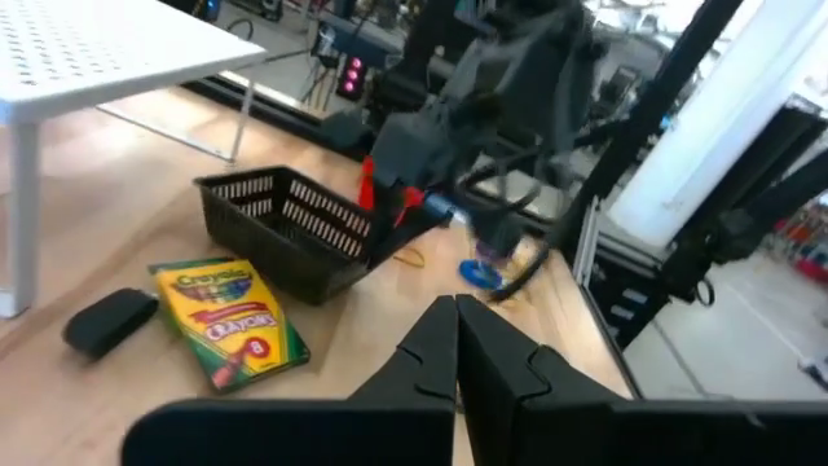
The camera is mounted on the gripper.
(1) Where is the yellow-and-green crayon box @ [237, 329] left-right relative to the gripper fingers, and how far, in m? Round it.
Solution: 0.13 left
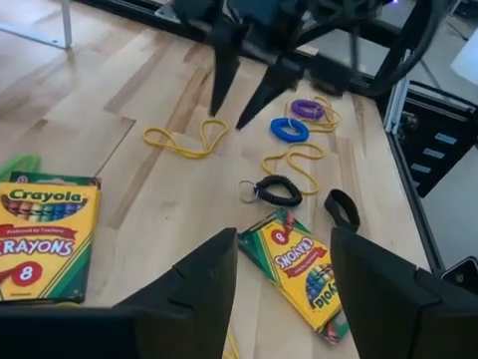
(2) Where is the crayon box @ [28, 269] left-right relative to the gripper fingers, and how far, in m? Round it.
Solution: 0.17 left
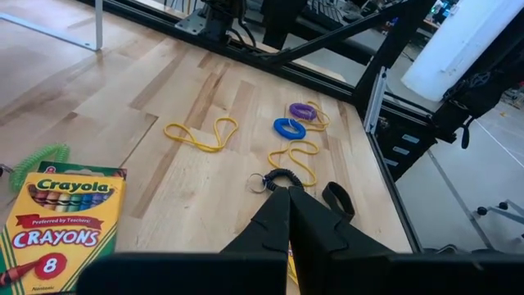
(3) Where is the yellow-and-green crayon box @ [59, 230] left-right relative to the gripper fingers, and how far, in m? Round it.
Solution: 0.17 left
